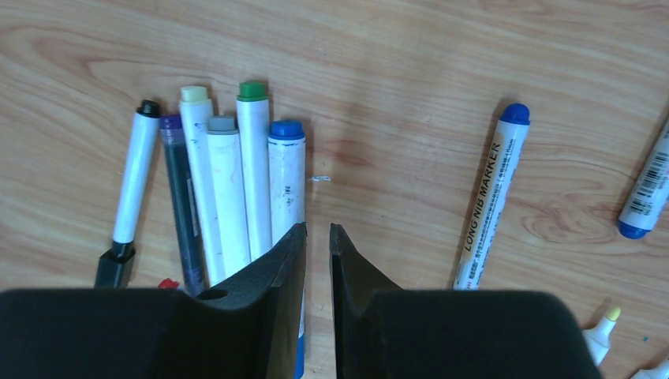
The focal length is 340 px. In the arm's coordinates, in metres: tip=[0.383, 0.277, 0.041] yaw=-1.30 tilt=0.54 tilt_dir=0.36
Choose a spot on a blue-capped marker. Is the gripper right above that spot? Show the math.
Blue-capped marker: pixel (512, 130)
Where the gripper would land: (321, 216)
Offset right in the image: about 0.079 m
Offset up in the image: about 0.044 m
Image right, in the arm's axes = (cos(yaw), sin(yaw)) = (cos(-1.30), sin(-1.30)) = (0.267, -0.964)
Image up, in the arm's axes = (-sin(yaw), cos(yaw)) = (0.964, 0.267)
Move = offset right * image right + offset up * image up = 0.079 * (0.267, -0.964) + 0.044 * (0.964, 0.267) = (0.064, -0.064) m
Target = tip + move = (0.383, 0.277) + (0.064, -0.064) = (0.447, 0.213) m
Length of the move = sqrt(0.064^2 + (-0.064)^2) = 0.091 m
Lined up (within 0.02 m)? 0.091 >= 0.02, so no
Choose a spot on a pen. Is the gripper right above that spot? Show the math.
Pen: pixel (170, 121)
Where the gripper would land: (321, 216)
Offset right in the image: about -0.063 m
Offset up in the image: about 0.046 m
Image right, in the arm's axes = (cos(yaw), sin(yaw)) = (cos(-1.30), sin(-1.30)) = (0.267, -0.964)
Image up, in the arm's axes = (-sin(yaw), cos(yaw)) = (0.964, 0.267)
Move = offset right * image right + offset up * image up = -0.063 * (0.267, -0.964) + 0.046 * (0.964, 0.267) = (0.028, 0.073) m
Target = tip + move = (0.383, 0.277) + (0.028, 0.073) = (0.411, 0.350) m
Length of the move = sqrt(0.028^2 + 0.073^2) = 0.078 m
Lined up (within 0.02 m)? 0.078 >= 0.02, so no
